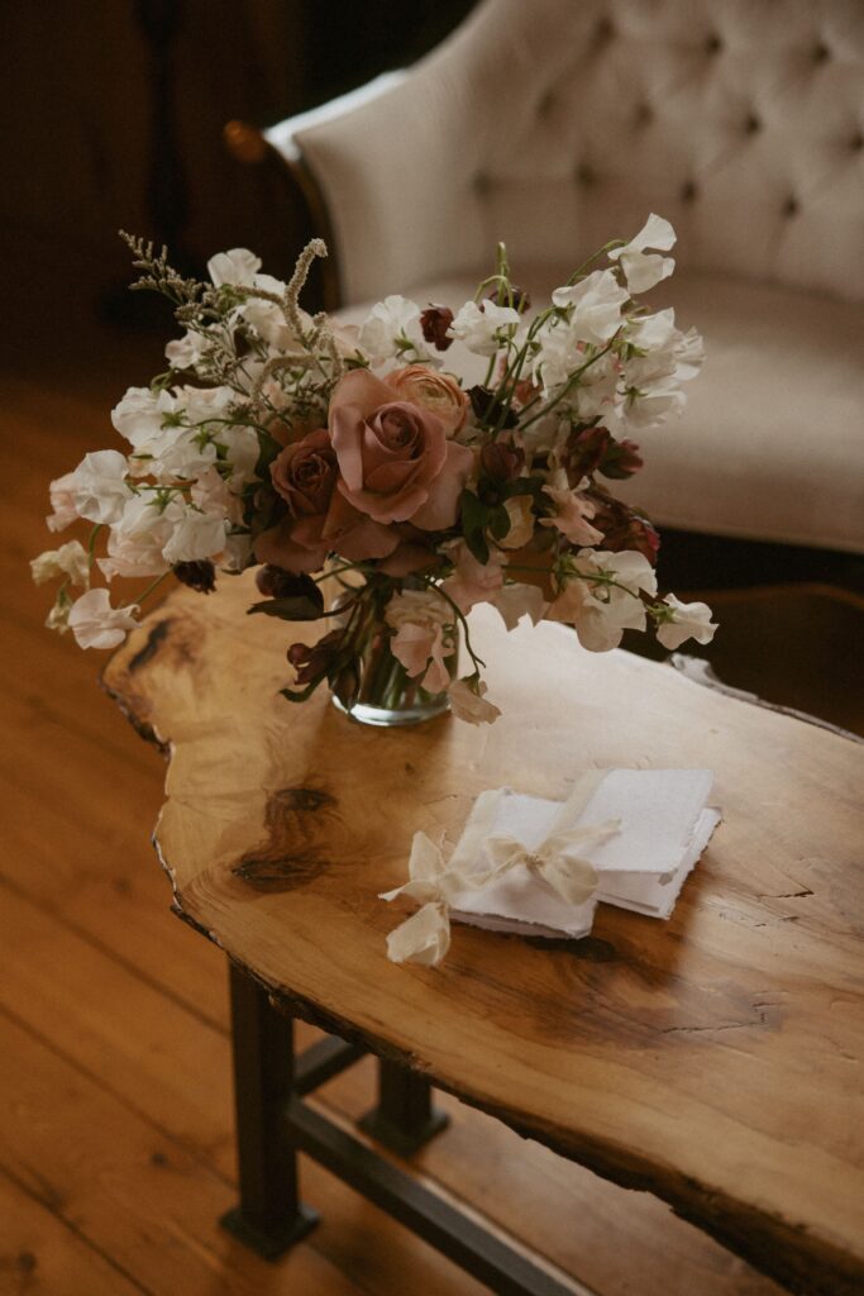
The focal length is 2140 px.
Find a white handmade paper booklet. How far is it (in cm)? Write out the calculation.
Location: (617, 858)
Edge pixels: (452, 908), (719, 811)
Size in the image = sqrt((719 - 452)**2 + (908 - 811)**2) = 284 px
Physical size ~ 18.6 cm
Distance = focal length * physical size / size in the image = 2140 * 18.6 / 284 = 140.2 cm
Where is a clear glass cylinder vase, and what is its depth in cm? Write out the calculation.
Location: (387, 685)
Edge pixels: (335, 681), (445, 692)
Size in the image = sqrt((445 - 335)**2 + (692 - 681)**2) = 111 px
Physical size ~ 7.9 cm
Distance = focal length * physical size / size in the image = 2140 * 7.9 / 111 = 152.3 cm
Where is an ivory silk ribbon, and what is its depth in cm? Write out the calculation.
Location: (502, 858)
Edge pixels: (388, 935), (619, 829)
Size in the image = sqrt((619 - 388)**2 + (935 - 829)**2) = 254 px
Physical size ~ 15.9 cm
Distance = focal length * physical size / size in the image = 2140 * 15.9 / 254 = 134.0 cm
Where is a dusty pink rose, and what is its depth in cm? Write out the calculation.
Location: (394, 456)
Edge pixels: (338, 384), (449, 525)
Size in the image = sqrt((449 - 338)**2 + (525 - 384)**2) = 179 px
Physical size ~ 11.2 cm
Distance = focal length * physical size / size in the image = 2140 * 11.2 / 179 = 133.9 cm
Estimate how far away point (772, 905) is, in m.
1.387
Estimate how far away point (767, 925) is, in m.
1.369
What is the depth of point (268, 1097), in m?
1.593
